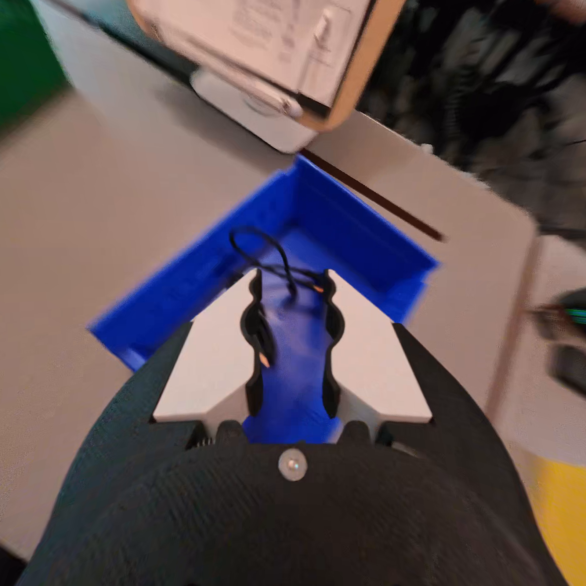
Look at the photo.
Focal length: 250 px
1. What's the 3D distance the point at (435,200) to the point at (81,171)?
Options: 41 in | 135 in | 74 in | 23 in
23 in
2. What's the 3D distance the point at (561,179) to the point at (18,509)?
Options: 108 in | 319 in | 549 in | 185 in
108 in
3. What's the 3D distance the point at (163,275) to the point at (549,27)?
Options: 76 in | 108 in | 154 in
76 in
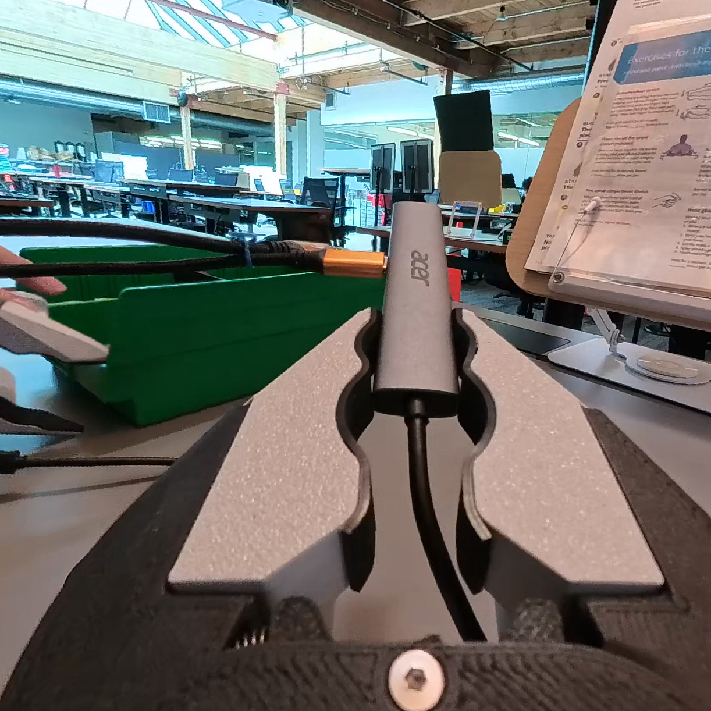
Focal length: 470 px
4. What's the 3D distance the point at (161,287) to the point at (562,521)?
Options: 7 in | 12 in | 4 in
12 in
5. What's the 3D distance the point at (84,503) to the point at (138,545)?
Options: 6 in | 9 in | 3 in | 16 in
9 in
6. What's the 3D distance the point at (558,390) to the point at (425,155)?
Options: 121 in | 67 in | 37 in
121 in
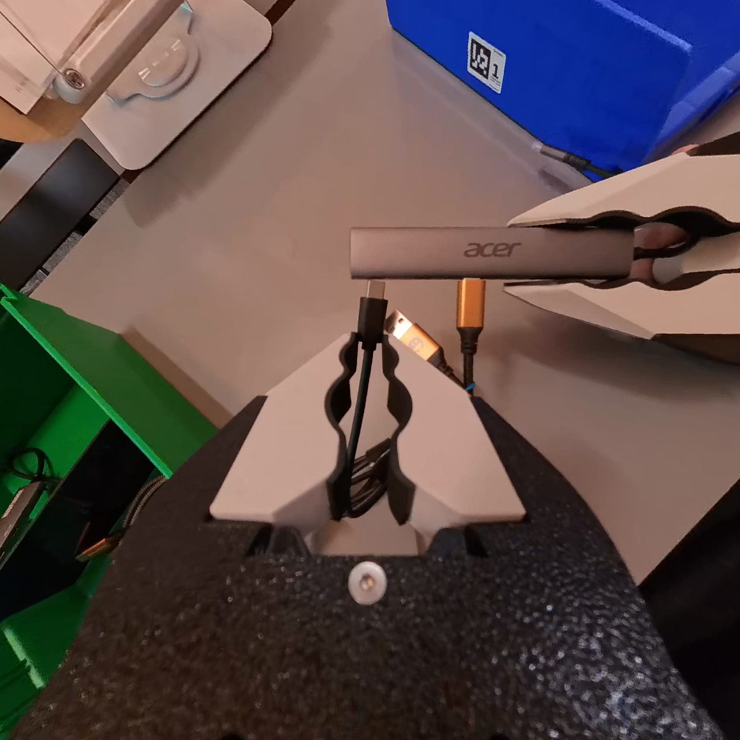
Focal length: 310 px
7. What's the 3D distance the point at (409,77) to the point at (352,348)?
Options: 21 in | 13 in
13 in
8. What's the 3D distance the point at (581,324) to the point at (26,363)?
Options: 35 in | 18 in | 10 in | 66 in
18 in
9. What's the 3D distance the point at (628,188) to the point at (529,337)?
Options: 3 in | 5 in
5 in
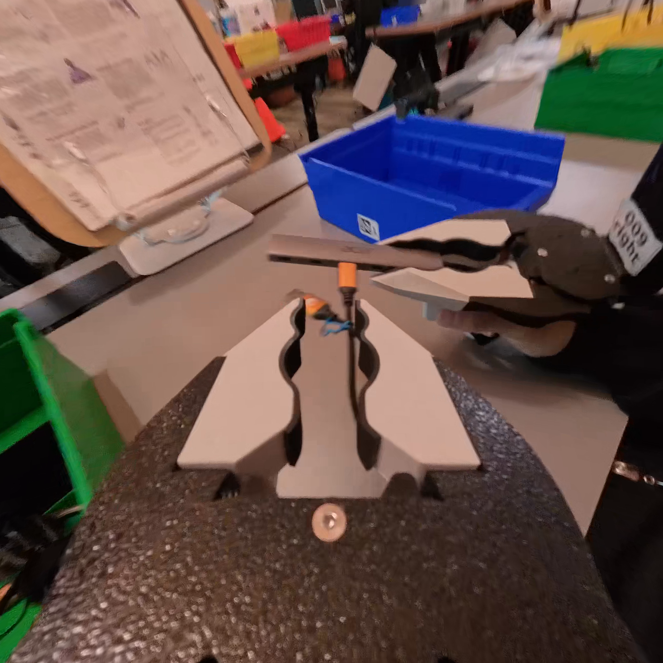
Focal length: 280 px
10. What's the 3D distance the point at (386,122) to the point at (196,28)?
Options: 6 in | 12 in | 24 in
12 in
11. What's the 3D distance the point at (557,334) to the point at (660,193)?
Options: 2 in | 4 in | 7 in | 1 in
4 in
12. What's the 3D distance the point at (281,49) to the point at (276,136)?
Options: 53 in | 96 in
53 in
